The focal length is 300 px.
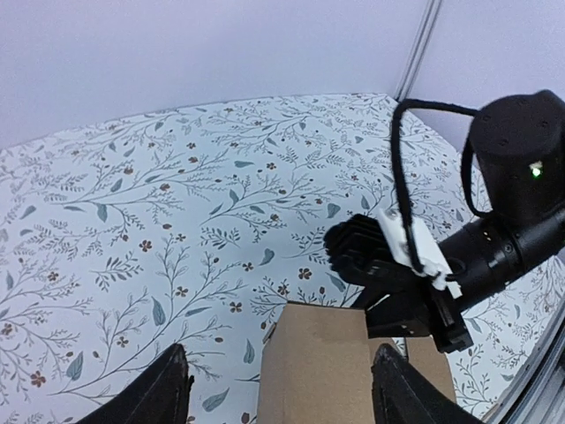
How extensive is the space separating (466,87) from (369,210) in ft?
1.674

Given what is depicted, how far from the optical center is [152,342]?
0.267 metres

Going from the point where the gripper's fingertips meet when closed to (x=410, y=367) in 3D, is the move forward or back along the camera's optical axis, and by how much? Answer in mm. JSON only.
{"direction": "back", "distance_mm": 18}

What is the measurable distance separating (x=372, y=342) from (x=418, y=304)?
0.065 meters

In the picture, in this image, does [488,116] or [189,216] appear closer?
[488,116]

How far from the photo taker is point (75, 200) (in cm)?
36.9

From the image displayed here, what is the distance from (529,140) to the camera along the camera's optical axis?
116mm

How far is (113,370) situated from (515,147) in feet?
1.189

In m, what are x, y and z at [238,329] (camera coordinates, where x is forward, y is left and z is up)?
(0.295, 0.043, -0.127)

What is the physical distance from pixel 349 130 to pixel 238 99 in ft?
0.818

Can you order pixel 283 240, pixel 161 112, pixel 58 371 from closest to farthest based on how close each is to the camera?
pixel 58 371, pixel 283 240, pixel 161 112

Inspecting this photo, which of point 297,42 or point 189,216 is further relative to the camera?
point 297,42

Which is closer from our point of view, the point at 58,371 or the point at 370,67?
the point at 58,371

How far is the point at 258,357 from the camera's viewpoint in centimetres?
27.8

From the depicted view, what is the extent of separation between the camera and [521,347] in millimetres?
308

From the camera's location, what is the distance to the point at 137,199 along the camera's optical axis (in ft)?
1.286

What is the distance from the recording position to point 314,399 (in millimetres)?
155

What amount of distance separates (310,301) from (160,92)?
0.476m

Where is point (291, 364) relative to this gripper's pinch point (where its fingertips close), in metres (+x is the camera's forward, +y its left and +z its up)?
(0.078, -0.007, -0.045)

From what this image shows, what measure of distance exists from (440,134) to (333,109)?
32.5cm

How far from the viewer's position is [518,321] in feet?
1.110

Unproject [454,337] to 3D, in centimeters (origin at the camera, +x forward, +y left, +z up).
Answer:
(15.7, -11.1, -8.3)

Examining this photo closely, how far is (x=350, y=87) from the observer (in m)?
0.749

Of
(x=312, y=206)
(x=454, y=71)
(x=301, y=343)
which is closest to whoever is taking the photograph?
(x=301, y=343)

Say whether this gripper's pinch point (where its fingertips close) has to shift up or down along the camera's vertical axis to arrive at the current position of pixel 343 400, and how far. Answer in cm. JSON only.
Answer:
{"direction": "down", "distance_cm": 6.6}

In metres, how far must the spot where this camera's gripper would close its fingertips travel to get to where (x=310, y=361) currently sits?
0.094

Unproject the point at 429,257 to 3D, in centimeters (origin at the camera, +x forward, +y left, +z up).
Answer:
(15.5, -8.5, -2.8)
